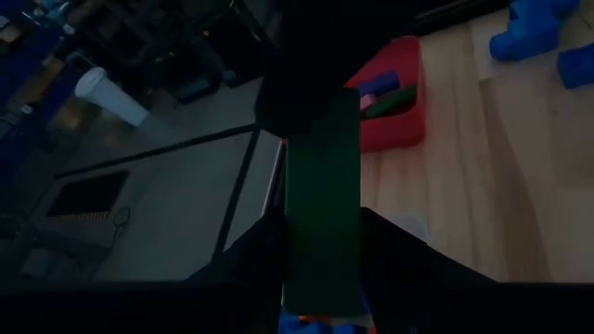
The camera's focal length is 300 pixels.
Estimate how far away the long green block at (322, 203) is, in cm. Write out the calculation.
Physical span ~ 2.4 cm
Endpoints: (286, 204), (359, 202)
Apparent span = sqrt((359 - 286)**2 + (204 - 202)**2) = 73 px
Depth = focal length * physical span / apparent span = 300 * 2.4 / 73 = 9.9 cm
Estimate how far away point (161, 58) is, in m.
2.479
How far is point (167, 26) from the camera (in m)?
2.808
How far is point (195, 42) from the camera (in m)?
2.283
